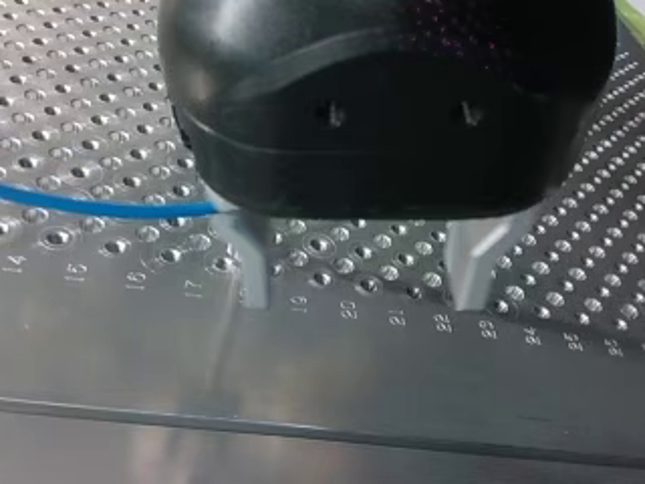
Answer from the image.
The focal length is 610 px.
Let me know whether the point at column 204, row 422 is farther from the camera than 40 centimetres. Return a boolean.
=> false
Please determine how far apart the point at column 49, row 285 and the point at column 69, row 73 are.
=> 14.0 centimetres
For this image, is the point at column 49, row 285 less than 40 centimetres away from the camera? Return a boolean.
=> true
